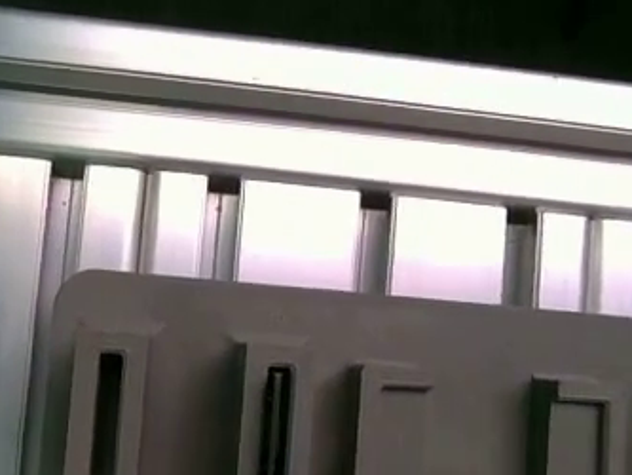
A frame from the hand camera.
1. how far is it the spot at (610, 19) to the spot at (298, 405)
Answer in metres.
1.150 m
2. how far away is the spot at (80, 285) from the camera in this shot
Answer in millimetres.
177 mm
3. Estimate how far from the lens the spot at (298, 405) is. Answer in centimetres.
16.0 cm
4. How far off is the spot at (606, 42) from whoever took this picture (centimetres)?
116.5 cm
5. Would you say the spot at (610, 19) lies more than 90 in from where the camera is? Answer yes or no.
no
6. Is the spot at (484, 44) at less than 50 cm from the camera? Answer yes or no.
no
